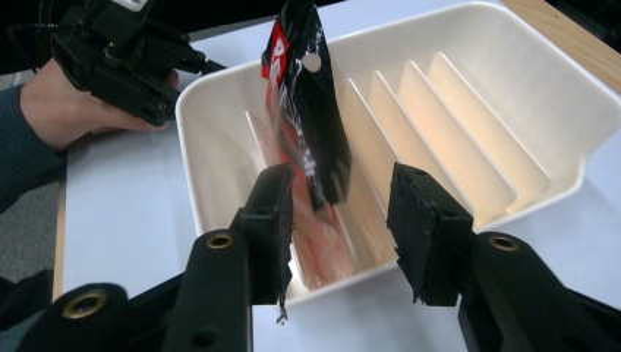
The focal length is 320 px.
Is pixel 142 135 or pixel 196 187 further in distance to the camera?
pixel 142 135

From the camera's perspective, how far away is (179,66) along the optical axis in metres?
0.279

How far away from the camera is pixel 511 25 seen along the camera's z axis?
0.716 feet

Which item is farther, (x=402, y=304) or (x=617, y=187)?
(x=617, y=187)

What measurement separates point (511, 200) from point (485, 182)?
0.070 ft

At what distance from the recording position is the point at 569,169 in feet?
0.663

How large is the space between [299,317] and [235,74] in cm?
16.6

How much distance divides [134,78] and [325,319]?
8.53 inches

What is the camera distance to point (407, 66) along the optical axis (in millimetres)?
247

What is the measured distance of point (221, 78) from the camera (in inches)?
8.08

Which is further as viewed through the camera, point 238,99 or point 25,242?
point 25,242

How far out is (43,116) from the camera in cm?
24.1

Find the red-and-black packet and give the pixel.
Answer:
[308, 110]

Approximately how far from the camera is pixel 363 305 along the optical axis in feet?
0.697

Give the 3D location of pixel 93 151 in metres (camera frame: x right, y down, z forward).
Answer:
(-0.202, -0.023, 0.295)

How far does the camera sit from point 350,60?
0.747 ft

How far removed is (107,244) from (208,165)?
0.114 meters

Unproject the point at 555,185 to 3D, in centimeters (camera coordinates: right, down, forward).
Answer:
(15.8, 0.6, 20.2)
